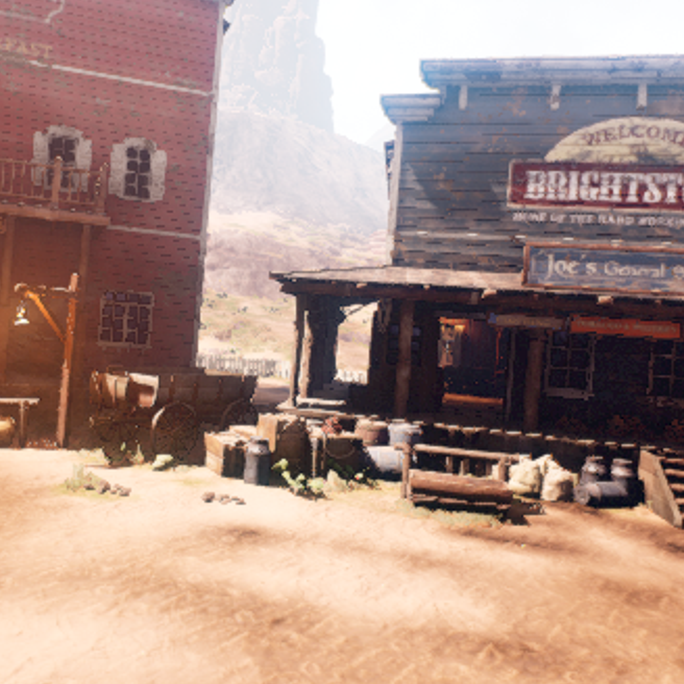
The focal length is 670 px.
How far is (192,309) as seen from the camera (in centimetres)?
1814

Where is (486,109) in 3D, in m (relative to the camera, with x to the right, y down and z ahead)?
(3.12, -5.24, 15.52)

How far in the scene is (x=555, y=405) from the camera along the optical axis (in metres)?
15.5

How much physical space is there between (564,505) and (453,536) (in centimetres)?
363

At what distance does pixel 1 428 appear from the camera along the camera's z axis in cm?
1173

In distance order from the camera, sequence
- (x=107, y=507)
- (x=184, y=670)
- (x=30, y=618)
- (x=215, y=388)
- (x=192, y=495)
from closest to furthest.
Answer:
(x=184, y=670), (x=30, y=618), (x=107, y=507), (x=192, y=495), (x=215, y=388)

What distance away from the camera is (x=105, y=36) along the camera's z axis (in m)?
16.8

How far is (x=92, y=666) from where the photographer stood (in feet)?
16.1

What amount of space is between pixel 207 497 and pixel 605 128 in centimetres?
1163

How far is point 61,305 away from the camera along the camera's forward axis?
1661cm

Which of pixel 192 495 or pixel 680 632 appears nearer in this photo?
pixel 680 632

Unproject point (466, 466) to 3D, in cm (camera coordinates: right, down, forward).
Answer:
(231, 241, 1373)

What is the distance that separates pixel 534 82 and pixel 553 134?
1.22 m

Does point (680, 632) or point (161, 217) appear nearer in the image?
point (680, 632)

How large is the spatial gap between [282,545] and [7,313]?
8.98 meters

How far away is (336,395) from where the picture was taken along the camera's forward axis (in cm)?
1785

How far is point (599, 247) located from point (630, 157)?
3179 mm

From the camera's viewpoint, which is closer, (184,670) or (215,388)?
(184,670)

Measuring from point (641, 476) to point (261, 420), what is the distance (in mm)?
7015

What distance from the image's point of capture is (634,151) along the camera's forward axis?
15313 millimetres

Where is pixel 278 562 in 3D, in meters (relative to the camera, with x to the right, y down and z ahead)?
(-0.77, 2.51, 7.70)

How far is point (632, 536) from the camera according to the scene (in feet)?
35.7

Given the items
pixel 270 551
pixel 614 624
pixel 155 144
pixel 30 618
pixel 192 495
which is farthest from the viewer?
pixel 155 144
